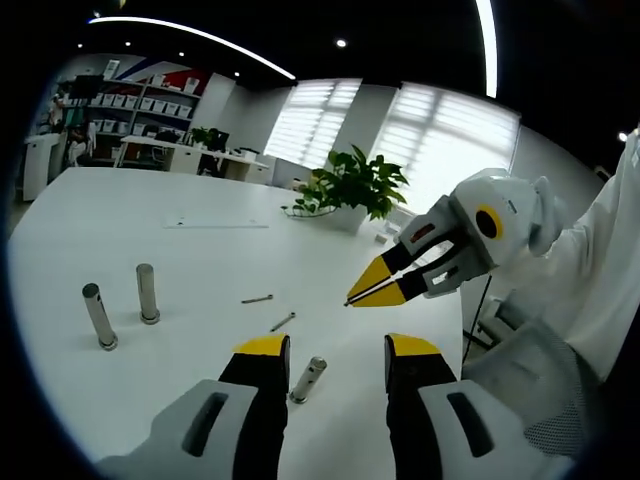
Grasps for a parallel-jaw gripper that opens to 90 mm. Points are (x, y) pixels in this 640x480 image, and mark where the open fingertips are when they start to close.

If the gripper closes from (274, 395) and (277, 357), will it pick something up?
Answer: No

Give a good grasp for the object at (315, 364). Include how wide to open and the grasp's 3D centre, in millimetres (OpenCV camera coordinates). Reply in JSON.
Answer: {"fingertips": [[305, 361], [309, 403]], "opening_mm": 46, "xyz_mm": [-23, 117, 153]}

